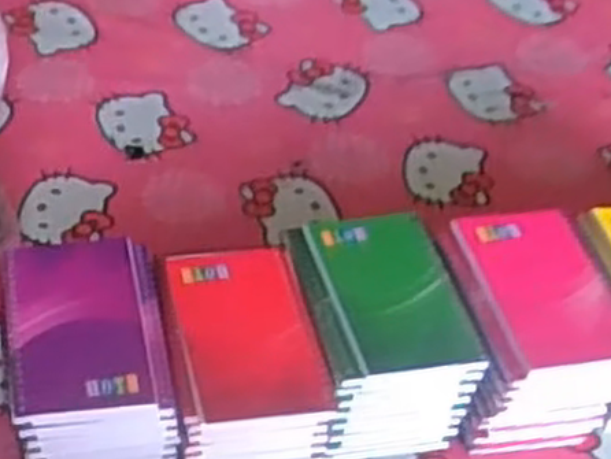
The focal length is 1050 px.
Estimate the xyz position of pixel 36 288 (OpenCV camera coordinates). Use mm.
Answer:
(-163, 35, 627)

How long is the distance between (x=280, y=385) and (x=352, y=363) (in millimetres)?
49

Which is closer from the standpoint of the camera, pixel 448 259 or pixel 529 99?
pixel 448 259

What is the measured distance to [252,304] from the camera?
25.94 inches

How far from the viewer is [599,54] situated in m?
1.089

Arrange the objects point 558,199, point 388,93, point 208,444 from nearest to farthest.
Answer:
point 208,444 → point 558,199 → point 388,93

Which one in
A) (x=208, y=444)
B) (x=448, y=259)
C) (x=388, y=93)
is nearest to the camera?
(x=208, y=444)

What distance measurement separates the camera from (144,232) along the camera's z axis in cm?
81.9

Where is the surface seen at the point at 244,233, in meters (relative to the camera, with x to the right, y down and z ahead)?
(-0.048, 0.004, 0.834)

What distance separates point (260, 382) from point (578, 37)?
0.628 meters

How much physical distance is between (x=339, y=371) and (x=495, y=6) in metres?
0.604

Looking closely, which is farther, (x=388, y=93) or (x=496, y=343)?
(x=388, y=93)

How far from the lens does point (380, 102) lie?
0.984m

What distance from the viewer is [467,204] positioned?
0.894m

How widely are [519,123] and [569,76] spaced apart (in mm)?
94

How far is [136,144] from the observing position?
890 millimetres

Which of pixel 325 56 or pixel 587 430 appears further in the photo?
pixel 325 56

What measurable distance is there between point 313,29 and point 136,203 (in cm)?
30.7

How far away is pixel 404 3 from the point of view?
1.101 m

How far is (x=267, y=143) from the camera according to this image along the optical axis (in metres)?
0.914

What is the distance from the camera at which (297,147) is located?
917mm

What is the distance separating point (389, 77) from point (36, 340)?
0.517 m

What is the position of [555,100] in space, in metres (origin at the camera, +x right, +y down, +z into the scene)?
(0.225, -0.114, 1.015)
